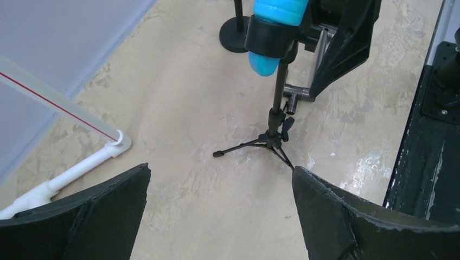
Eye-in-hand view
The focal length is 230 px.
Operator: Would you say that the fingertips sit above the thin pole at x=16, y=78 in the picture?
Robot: No.
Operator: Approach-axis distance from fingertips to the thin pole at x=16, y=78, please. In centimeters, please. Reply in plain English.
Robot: 14.0 centimeters forward.
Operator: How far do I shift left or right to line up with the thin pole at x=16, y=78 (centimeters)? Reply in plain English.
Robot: About 23.8 centimeters left.
